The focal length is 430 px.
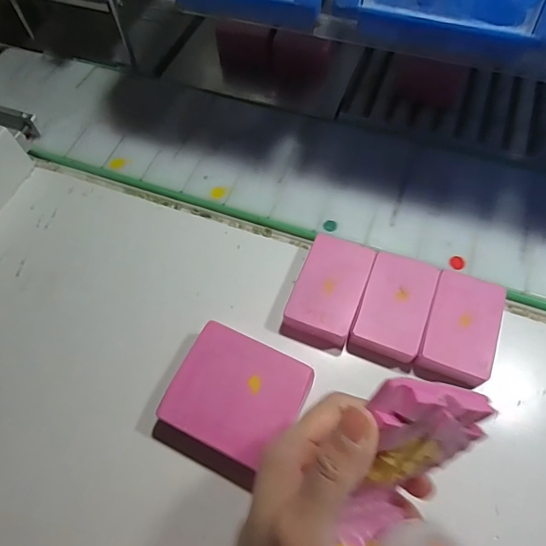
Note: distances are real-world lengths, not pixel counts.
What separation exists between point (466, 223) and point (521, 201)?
49 millimetres

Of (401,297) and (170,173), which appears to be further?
(170,173)

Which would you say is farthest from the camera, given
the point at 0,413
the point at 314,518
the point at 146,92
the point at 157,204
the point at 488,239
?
the point at 146,92

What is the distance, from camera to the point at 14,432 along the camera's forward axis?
27.9 centimetres

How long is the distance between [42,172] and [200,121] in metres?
0.144

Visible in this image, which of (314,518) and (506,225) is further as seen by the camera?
(506,225)

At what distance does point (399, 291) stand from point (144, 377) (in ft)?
0.593

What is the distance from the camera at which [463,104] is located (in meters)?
0.391

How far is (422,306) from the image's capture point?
283 mm

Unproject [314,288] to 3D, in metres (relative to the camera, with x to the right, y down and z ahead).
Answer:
(0.028, 0.011, 0.293)

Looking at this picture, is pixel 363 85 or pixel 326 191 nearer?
pixel 326 191

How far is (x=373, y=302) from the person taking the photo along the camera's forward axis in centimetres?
28.6

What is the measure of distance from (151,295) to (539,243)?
28.6 centimetres

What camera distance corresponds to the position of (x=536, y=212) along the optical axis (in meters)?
0.327

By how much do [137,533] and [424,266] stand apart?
244mm

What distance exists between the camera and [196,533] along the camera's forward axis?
242 mm

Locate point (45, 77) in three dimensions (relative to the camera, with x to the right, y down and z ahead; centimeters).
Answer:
(-22.2, -19.2, 42.0)

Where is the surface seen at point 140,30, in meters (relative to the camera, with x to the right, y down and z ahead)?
(-0.139, -0.256, 0.452)

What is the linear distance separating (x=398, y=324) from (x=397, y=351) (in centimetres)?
1.7

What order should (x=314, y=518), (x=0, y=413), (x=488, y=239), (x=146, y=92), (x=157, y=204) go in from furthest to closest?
(x=146, y=92)
(x=157, y=204)
(x=488, y=239)
(x=0, y=413)
(x=314, y=518)

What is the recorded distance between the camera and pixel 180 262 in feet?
1.074

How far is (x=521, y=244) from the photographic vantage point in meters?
0.314

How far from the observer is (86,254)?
32.8cm
